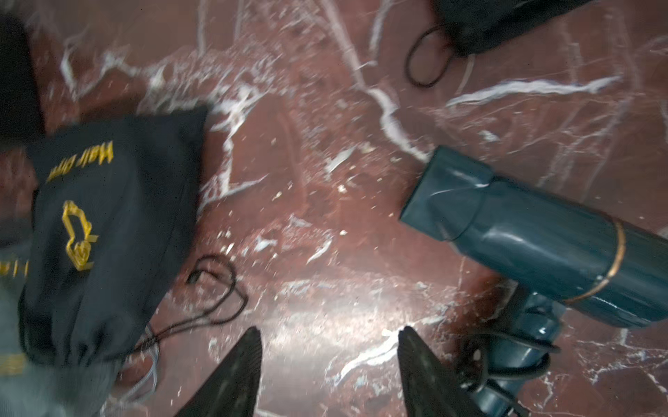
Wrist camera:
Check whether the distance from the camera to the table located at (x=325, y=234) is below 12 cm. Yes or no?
no

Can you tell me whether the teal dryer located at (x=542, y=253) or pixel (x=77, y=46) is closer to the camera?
teal dryer located at (x=542, y=253)

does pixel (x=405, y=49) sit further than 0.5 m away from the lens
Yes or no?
no

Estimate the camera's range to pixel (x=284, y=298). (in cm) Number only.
25

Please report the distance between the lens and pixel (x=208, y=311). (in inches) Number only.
10

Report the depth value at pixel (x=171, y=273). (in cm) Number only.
22

